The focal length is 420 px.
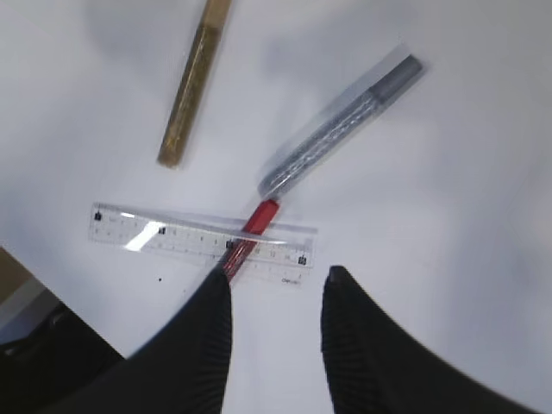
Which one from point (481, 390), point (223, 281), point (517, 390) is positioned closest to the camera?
point (481, 390)

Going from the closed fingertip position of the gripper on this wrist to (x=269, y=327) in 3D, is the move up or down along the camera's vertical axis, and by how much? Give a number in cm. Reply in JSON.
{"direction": "down", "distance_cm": 7.2}

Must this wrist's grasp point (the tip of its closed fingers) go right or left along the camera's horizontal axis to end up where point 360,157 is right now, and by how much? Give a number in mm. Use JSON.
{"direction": "right", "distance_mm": 55}

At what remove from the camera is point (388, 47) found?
26.4cm

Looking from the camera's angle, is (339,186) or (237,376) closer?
(339,186)

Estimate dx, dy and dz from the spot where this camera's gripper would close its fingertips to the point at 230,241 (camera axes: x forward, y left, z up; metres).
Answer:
(0.166, 0.031, -0.009)

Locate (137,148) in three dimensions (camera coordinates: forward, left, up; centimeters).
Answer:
(29.5, 9.8, 2.9)

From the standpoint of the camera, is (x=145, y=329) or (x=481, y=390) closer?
(x=481, y=390)

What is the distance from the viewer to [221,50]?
10.94 inches

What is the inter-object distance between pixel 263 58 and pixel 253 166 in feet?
0.231

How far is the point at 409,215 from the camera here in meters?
0.277

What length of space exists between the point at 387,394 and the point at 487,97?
9.57 inches

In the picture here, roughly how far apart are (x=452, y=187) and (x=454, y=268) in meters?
0.054

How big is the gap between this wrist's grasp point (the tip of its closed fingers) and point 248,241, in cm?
16.6

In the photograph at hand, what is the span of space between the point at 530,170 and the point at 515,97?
4.6 cm

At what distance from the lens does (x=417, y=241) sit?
27.9cm

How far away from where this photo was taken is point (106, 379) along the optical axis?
0.228 ft

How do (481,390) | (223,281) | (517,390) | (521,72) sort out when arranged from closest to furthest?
(481,390) < (223,281) < (521,72) < (517,390)

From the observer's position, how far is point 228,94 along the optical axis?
281 mm

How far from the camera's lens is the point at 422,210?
27.5 centimetres

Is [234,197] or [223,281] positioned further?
[234,197]

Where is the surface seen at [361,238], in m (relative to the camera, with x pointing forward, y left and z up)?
(0.283, -0.056, -0.032)

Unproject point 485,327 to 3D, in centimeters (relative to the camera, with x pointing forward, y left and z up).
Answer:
(28.1, -13.6, -9.0)

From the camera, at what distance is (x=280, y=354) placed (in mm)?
303

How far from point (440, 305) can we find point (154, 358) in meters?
0.249

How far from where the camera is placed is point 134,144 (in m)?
0.295

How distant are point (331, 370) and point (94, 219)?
0.249 metres
